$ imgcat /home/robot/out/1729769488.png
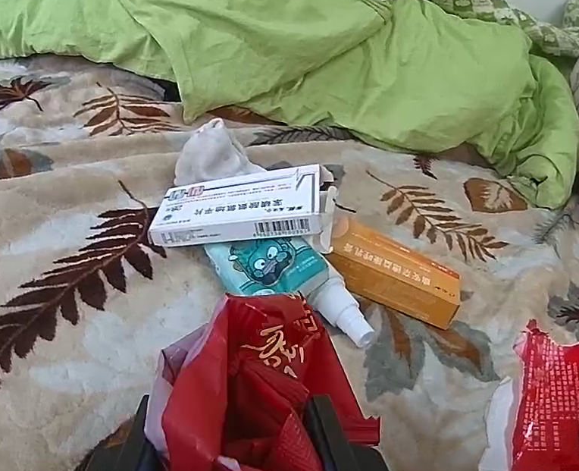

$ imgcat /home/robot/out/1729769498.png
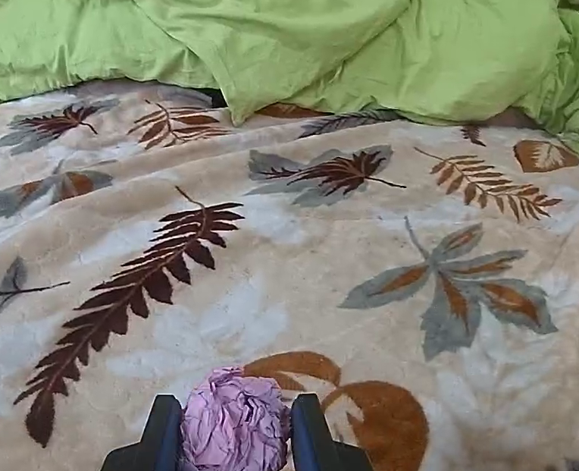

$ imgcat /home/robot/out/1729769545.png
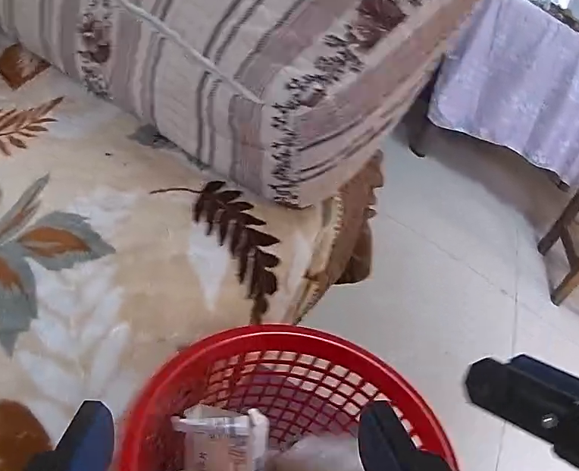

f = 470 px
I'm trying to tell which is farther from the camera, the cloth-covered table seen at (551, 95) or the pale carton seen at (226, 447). the cloth-covered table
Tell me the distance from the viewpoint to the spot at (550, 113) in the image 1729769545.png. approximately 59.8 inches
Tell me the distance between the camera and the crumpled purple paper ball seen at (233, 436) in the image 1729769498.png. approximately 3.9 inches
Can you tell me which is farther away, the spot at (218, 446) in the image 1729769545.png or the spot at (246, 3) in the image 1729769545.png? the spot at (246, 3) in the image 1729769545.png
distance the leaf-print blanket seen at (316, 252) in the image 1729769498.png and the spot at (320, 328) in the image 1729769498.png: approximately 3.0 inches
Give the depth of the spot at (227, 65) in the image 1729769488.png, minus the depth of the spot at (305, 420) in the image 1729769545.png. 7.3 inches
